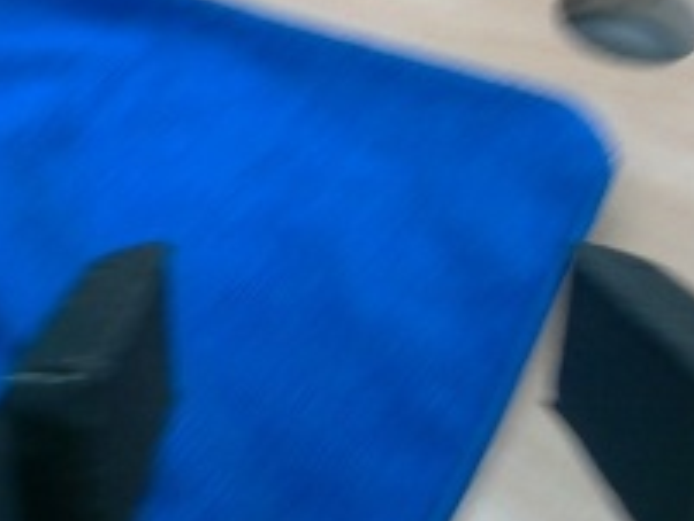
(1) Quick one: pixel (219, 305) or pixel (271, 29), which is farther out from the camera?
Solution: pixel (271, 29)
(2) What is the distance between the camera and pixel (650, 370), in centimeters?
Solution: 7.9 cm
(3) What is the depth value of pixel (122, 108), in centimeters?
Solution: 23.0 cm
